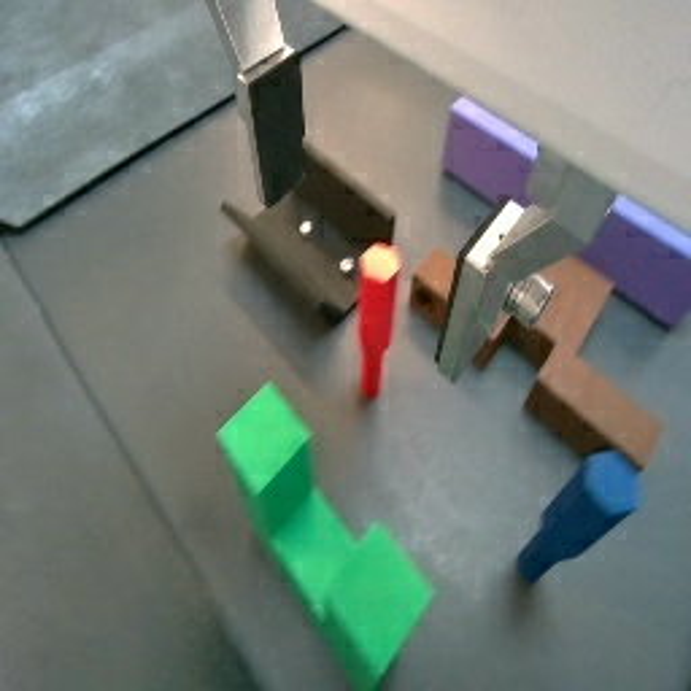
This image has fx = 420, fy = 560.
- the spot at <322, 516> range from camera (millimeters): 219
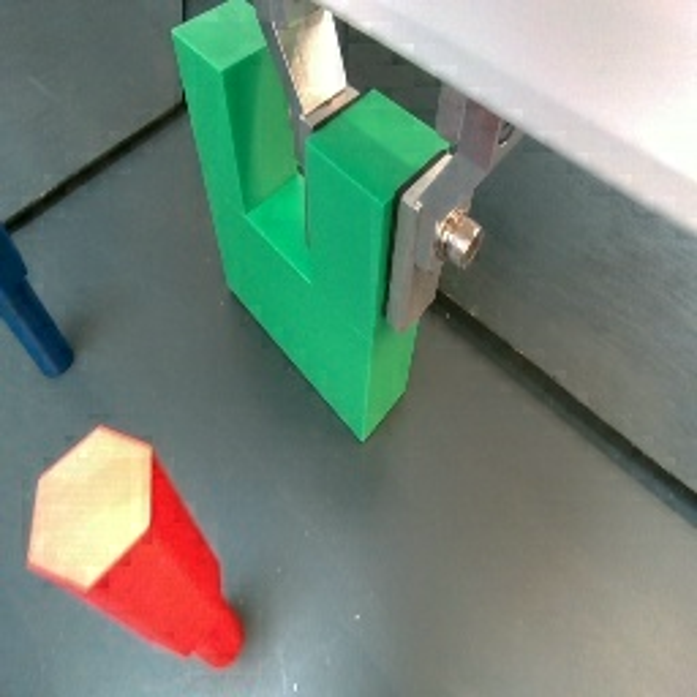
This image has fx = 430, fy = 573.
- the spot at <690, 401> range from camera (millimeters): 170
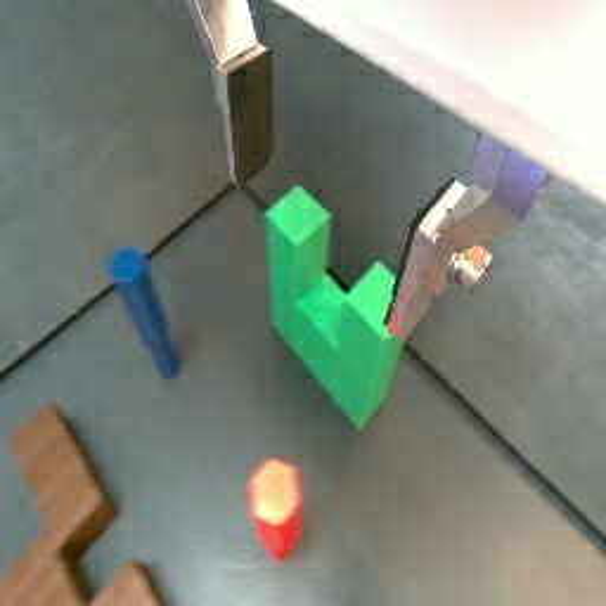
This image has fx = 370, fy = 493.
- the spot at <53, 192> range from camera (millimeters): 306
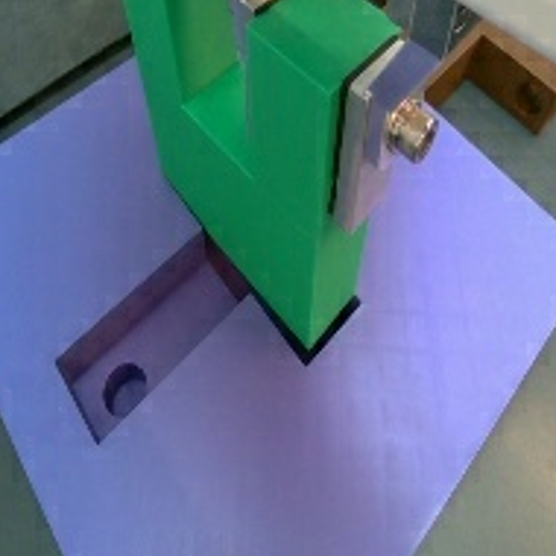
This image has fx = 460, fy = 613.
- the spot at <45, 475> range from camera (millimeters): 168
